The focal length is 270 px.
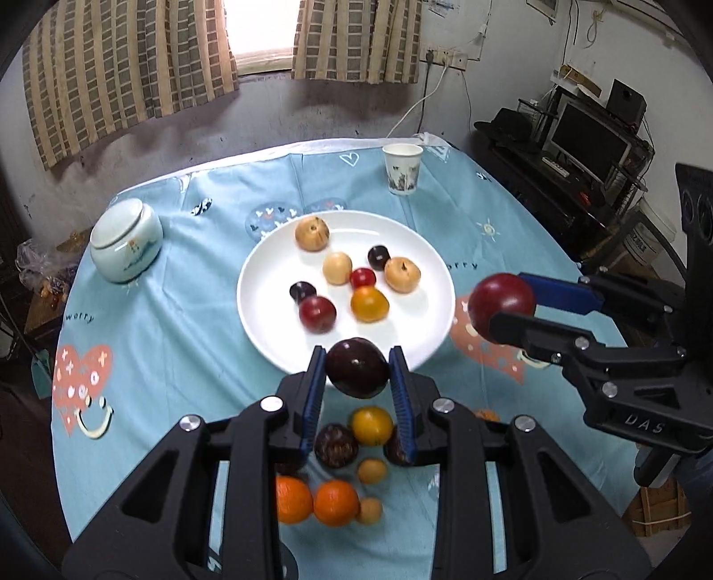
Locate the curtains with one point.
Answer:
[129, 62]

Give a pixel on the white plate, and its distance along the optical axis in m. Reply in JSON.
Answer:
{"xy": [268, 312], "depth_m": 0.299}

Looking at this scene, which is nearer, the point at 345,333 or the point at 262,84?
the point at 345,333

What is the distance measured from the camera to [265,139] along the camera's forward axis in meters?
0.927

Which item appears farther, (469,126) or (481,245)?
(469,126)

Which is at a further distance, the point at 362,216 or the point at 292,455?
the point at 362,216

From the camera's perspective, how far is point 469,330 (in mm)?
313

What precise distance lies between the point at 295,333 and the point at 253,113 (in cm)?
92.2

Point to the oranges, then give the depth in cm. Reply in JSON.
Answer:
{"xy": [317, 501], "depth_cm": 16.9}

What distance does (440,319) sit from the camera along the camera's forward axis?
0.977 ft

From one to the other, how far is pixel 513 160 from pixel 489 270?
939 millimetres

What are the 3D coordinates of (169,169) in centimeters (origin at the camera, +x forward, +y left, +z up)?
(83.4, 74.6, 44.9)

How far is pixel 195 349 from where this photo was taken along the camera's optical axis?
0.263 m

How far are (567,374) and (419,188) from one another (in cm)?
45.8

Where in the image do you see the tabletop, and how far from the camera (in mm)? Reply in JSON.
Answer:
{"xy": [187, 356], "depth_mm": 261}

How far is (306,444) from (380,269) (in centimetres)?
29.4

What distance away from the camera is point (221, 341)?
28.1cm

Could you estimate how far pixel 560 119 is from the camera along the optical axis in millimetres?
943

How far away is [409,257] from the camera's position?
1.209 ft

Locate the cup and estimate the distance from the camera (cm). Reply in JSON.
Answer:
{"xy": [403, 169], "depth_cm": 43.6}

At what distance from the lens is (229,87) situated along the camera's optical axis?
26.59 inches

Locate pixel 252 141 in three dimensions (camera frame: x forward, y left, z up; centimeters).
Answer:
(91.1, 40.6, 55.1)

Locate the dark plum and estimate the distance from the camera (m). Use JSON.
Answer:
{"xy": [356, 367], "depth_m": 0.107}
